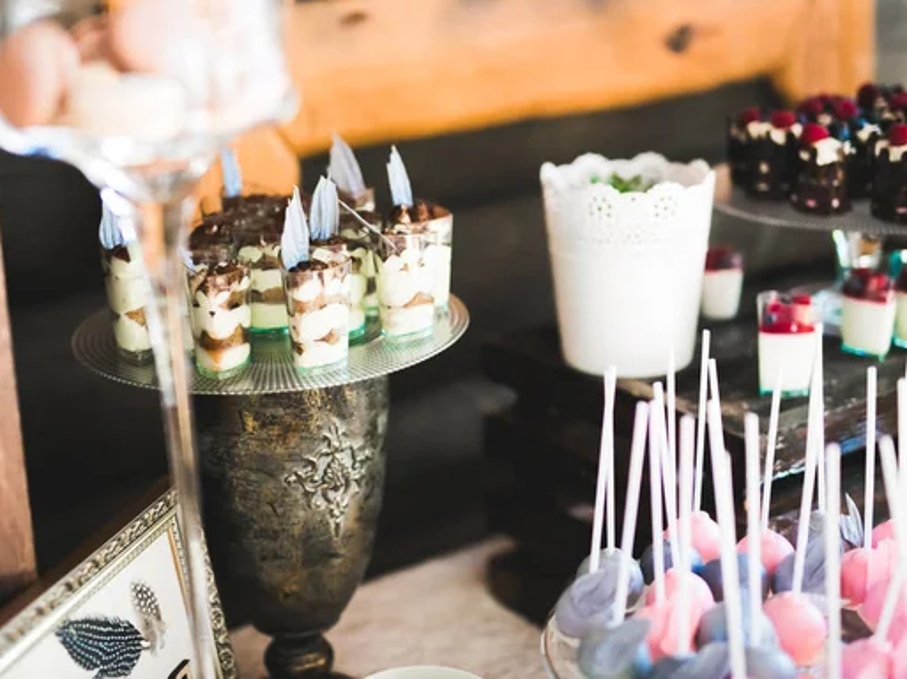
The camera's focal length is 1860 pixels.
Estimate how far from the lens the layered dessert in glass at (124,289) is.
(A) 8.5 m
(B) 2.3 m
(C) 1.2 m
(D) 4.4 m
(C)
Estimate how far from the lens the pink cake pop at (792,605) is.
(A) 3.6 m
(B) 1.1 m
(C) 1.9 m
(B)
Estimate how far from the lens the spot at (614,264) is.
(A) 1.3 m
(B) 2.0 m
(A)
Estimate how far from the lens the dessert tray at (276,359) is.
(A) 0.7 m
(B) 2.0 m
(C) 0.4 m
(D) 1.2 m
(D)
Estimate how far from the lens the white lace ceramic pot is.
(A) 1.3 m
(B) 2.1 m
(A)
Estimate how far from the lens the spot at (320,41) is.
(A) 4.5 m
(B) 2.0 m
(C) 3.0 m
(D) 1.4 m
(D)
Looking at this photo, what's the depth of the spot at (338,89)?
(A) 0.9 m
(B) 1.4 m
(B)
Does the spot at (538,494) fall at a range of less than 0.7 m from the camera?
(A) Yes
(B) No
(B)
